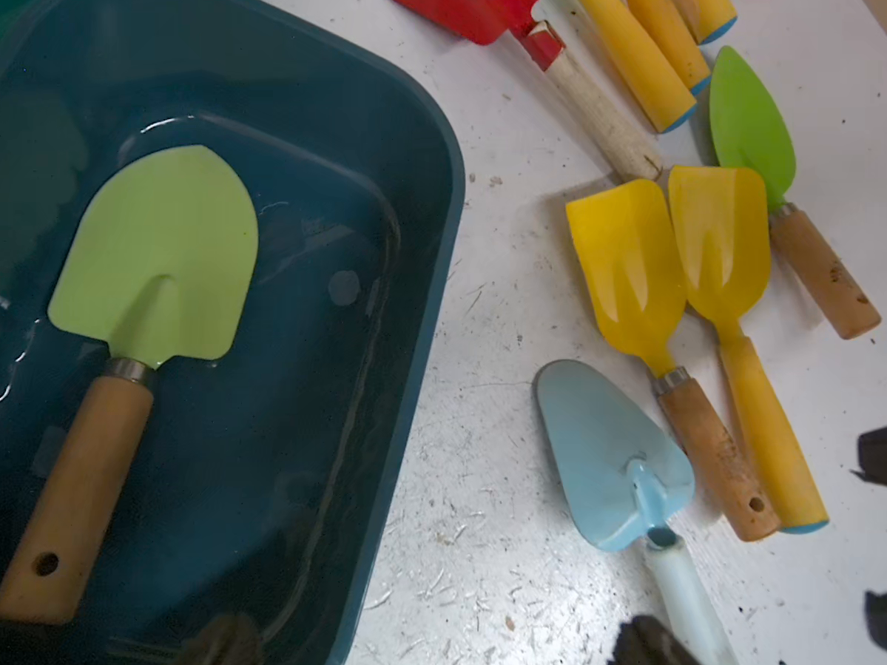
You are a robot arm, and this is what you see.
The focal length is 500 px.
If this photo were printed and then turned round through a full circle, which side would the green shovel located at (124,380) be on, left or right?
Left.

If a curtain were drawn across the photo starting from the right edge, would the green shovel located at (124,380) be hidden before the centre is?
No.

